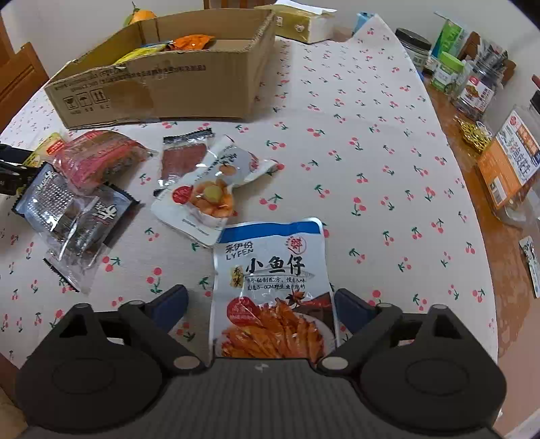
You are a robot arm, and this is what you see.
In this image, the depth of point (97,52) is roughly 0.239 m.
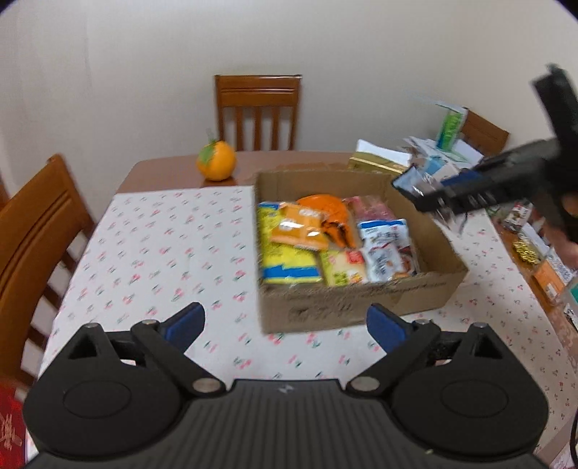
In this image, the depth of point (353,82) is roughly 1.122 m.
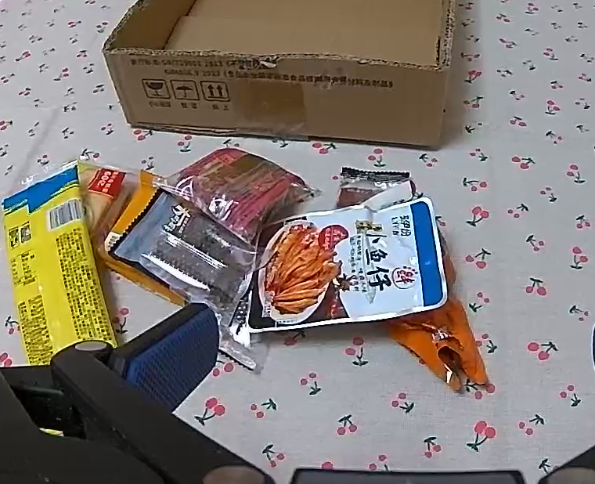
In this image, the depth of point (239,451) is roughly 0.311 m.
